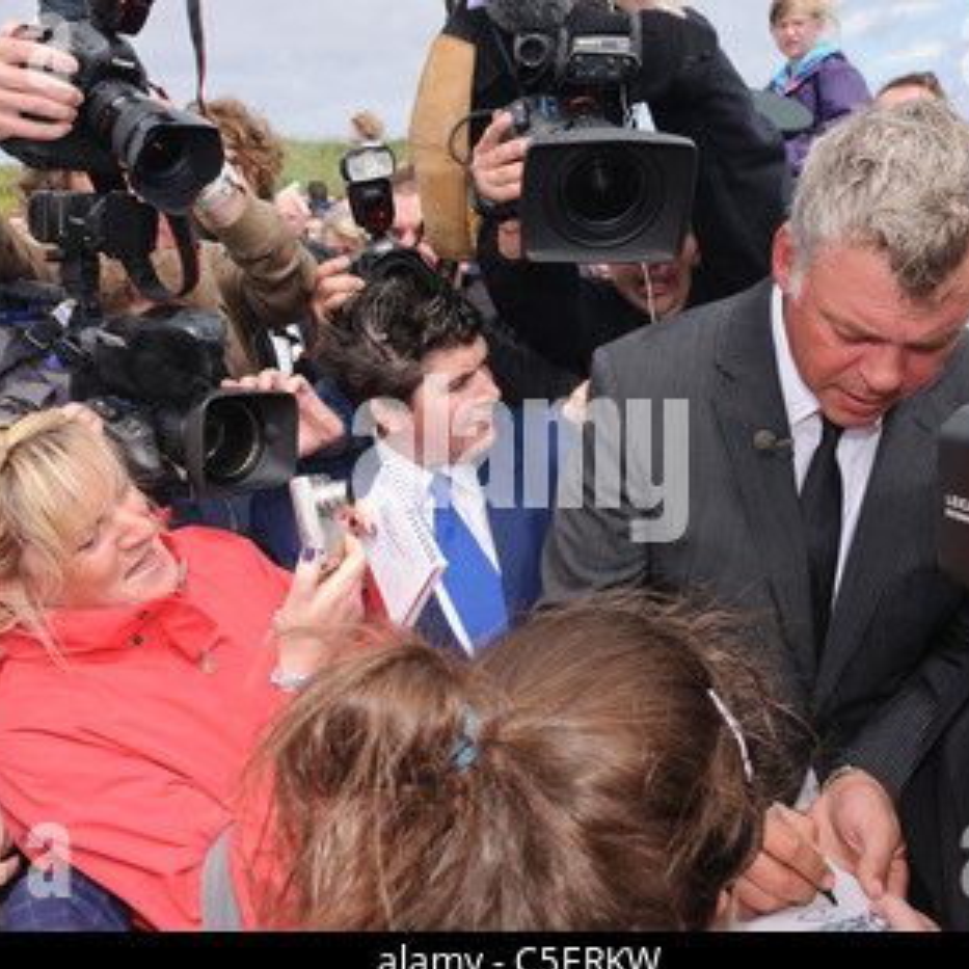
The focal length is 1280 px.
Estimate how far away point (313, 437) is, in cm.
163.2
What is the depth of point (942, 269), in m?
1.176
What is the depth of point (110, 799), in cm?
110.2
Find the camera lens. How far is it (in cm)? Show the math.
Location: (157, 144)
Opposite edges: (98, 91), (207, 185)
Size in the image = sqrt((207 - 98)**2 + (185 - 91)**2) = 144 px
Actual size ~ 14.3 cm
Depth = focal length * actual size / size in the image = 1280 * 14.3 / 144 = 127.1 cm
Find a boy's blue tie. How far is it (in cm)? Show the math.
Location: (468, 571)
Opposite edges: (437, 475), (490, 640)
Size in the image = sqrt((490 - 437)**2 + (640 - 475)**2) = 173 px
Actual size ~ 21.9 cm
Depth = focal length * actual size / size in the image = 1280 * 21.9 / 173 = 162.0 cm
